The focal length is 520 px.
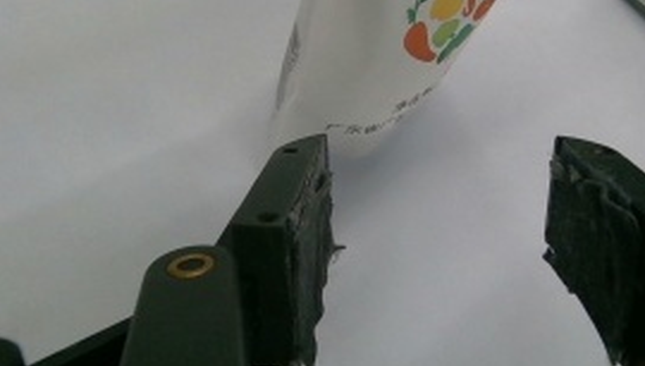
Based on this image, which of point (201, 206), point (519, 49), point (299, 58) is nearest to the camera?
point (299, 58)

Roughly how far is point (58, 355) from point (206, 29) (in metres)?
0.140

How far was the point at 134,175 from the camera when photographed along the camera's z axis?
16.0 centimetres

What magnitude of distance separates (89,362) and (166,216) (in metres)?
0.087

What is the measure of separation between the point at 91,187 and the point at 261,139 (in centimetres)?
5.1

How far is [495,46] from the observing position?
0.709 feet

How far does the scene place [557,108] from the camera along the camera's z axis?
0.208m

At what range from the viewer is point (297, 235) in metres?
0.082

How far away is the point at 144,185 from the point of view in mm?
160

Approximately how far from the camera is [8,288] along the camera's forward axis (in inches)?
5.56

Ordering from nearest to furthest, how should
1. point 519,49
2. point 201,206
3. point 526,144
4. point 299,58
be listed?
point 299,58, point 201,206, point 526,144, point 519,49

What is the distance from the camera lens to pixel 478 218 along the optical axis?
0.177m

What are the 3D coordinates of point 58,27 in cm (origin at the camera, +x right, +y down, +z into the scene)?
(-8.4, -5.0, 17.7)

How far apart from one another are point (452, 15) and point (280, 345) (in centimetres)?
9.0

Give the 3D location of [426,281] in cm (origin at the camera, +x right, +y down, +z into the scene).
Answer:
(3.3, 3.1, 16.3)

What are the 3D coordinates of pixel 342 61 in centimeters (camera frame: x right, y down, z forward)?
(0.5, -3.0, 12.9)

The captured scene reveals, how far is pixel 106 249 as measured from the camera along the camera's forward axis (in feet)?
0.490

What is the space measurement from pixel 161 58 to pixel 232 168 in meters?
0.047

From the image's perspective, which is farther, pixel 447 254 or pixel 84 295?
pixel 447 254

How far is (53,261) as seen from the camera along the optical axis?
0.478 feet

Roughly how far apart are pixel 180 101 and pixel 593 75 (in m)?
0.177

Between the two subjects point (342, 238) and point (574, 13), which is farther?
point (574, 13)

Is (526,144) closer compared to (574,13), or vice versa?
(526,144)
